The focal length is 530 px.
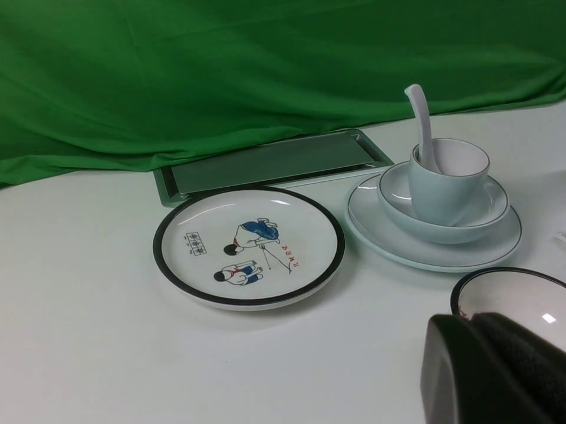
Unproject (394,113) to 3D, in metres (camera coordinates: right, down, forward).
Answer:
(0.163, -0.145, 0.795)

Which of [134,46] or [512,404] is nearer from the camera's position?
[512,404]

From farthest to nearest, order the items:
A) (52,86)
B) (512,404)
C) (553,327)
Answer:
(52,86)
(553,327)
(512,404)

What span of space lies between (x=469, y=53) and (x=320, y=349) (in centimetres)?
53.9

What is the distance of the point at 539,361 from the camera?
98 millimetres

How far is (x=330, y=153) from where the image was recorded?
71.5 cm

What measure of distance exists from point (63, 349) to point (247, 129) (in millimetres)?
387

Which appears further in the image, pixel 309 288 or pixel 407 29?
pixel 407 29

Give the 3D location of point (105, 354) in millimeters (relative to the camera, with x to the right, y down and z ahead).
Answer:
(-148, 119, 438)

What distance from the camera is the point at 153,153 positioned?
0.687 meters

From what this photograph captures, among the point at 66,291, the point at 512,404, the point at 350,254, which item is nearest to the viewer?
the point at 512,404

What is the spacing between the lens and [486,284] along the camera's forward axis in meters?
0.453

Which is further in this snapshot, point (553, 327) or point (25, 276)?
point (25, 276)

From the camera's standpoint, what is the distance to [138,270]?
20.62 inches

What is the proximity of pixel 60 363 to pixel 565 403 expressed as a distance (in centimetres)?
42.2

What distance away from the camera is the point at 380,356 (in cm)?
44.3

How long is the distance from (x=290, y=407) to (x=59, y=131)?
44.7 cm

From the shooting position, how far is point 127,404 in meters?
0.400

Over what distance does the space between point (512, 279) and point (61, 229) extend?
45.3 centimetres

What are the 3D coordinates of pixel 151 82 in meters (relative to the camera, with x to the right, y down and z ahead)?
(-0.160, -0.159, 0.648)

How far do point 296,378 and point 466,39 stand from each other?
0.571 meters

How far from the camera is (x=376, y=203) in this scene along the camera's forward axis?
607 mm

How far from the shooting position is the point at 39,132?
639 millimetres
